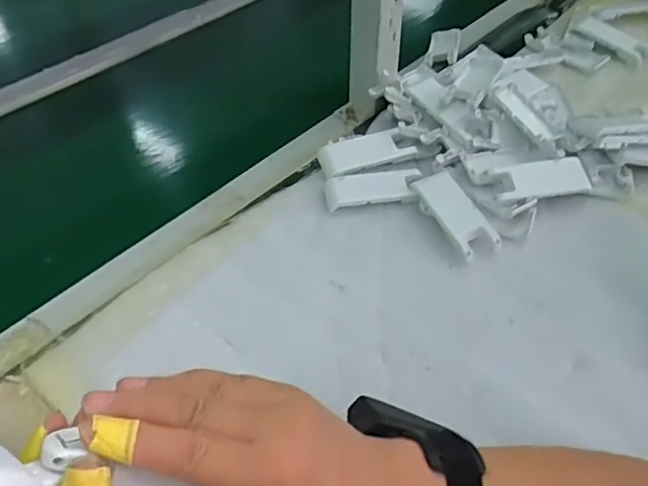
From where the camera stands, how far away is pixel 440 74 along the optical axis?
2.218 ft

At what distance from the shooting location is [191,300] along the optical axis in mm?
497

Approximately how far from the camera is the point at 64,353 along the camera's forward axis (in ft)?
1.542

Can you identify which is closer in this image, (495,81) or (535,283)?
(535,283)

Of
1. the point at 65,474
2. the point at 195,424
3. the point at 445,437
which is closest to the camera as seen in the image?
the point at 65,474

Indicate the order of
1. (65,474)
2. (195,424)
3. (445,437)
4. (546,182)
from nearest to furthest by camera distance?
(65,474), (195,424), (445,437), (546,182)

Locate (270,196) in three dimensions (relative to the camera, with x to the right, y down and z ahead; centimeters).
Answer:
(-5.3, -4.6, 58.6)

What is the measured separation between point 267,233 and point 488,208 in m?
0.207

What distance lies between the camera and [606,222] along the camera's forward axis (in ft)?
1.749

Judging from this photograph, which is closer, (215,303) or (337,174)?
(215,303)

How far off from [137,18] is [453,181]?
1.778ft

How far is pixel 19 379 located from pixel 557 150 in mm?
513

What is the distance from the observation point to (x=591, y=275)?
507 mm

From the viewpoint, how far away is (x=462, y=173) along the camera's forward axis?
57.7cm

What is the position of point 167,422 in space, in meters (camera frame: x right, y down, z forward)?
(-0.069, 0.079, 0.261)

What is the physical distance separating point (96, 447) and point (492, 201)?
1.360 feet

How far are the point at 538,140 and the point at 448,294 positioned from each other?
0.612 feet

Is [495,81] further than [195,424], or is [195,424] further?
[495,81]

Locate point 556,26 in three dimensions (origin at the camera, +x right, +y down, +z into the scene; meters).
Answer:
(0.292, -0.272, 0.745)

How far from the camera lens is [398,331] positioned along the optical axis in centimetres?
48.5

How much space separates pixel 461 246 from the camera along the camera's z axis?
53.3cm

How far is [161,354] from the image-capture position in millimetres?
471

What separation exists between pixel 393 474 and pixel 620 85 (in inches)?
21.62
